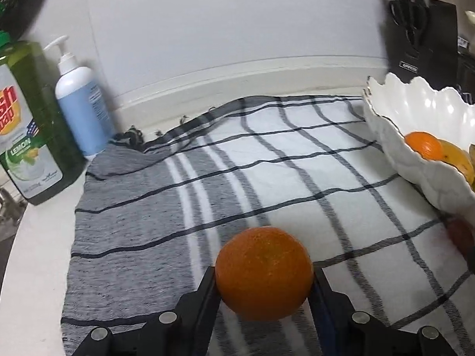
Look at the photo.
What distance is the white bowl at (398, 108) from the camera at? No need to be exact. Estimated at 27 cm.
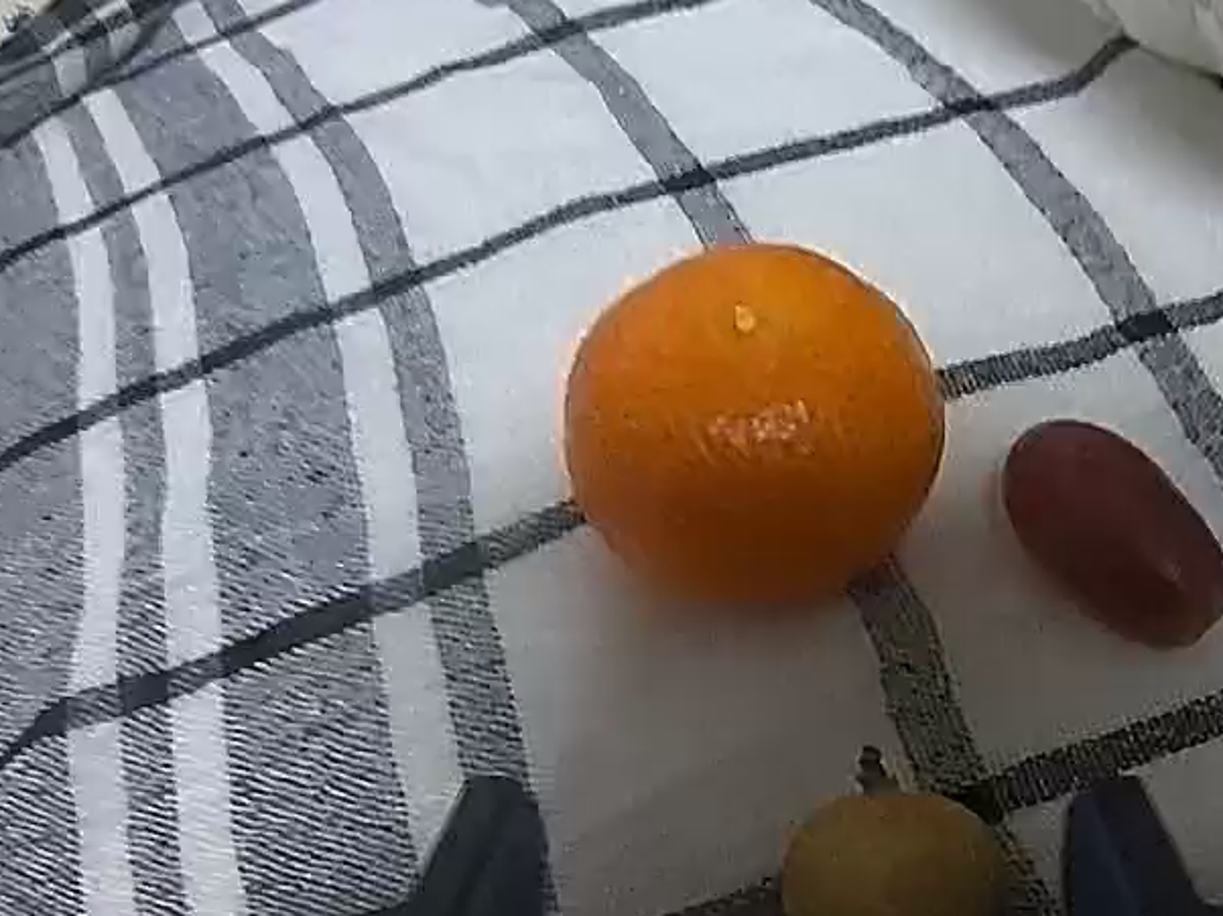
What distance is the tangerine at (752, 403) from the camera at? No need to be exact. Estimated at 14 cm.
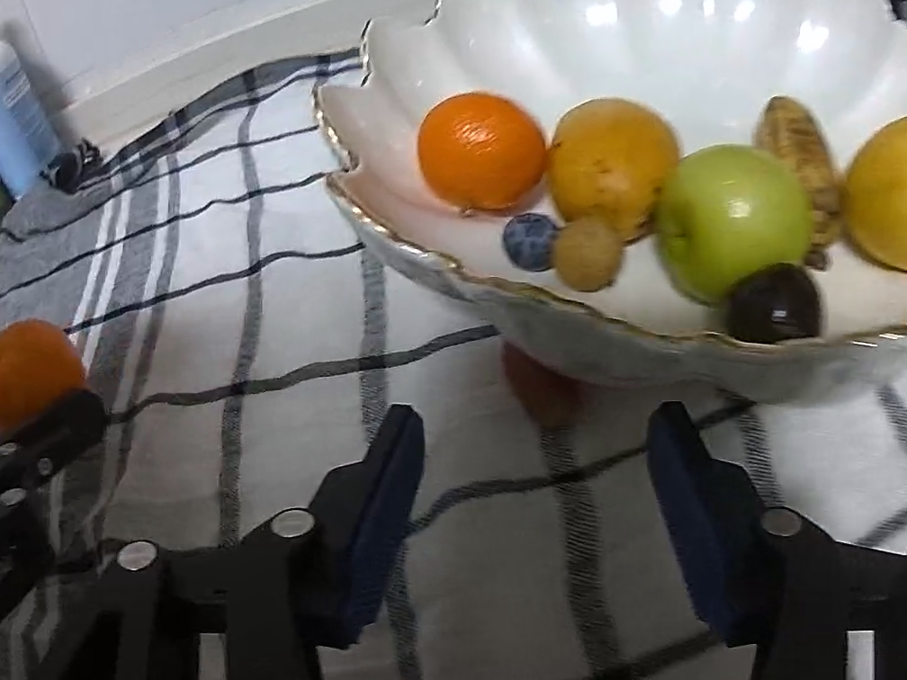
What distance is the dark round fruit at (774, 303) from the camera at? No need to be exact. Estimated at 13 cm.
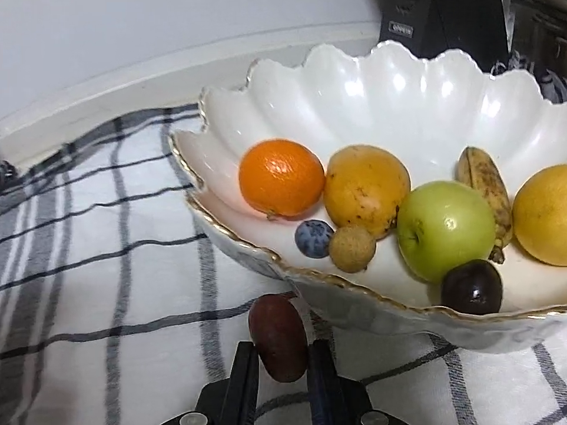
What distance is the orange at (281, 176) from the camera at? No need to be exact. Estimated at 18 cm.
